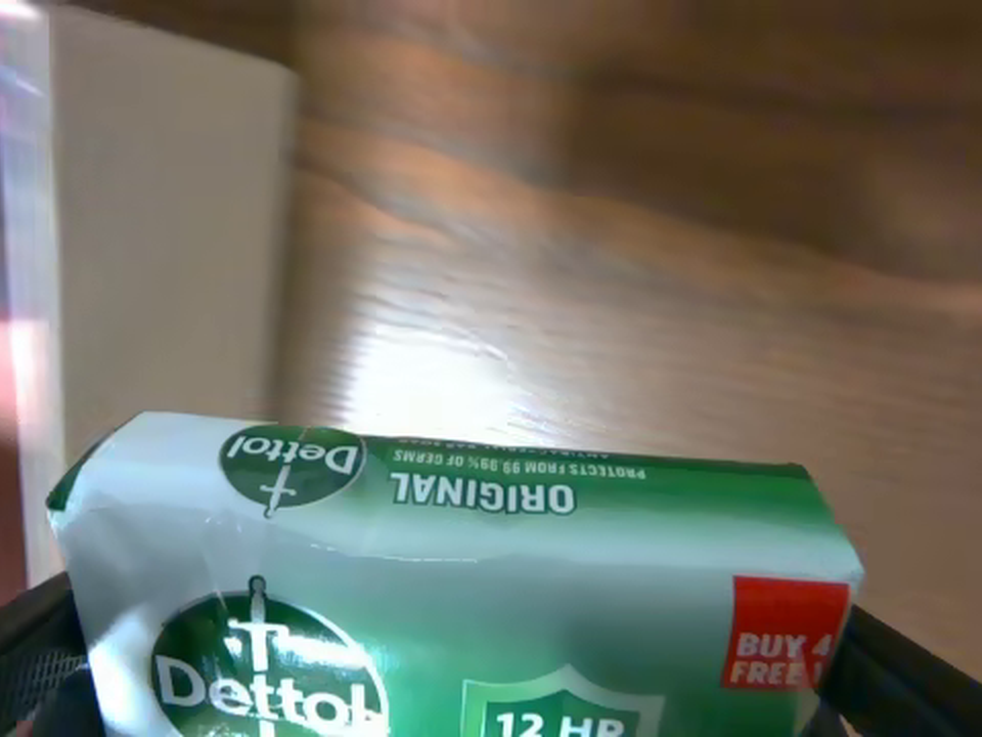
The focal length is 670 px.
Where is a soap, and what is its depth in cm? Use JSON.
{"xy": [463, 594], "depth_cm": 6.4}
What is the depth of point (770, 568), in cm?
6.4
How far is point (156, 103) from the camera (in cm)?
13.0
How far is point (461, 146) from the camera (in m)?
0.18
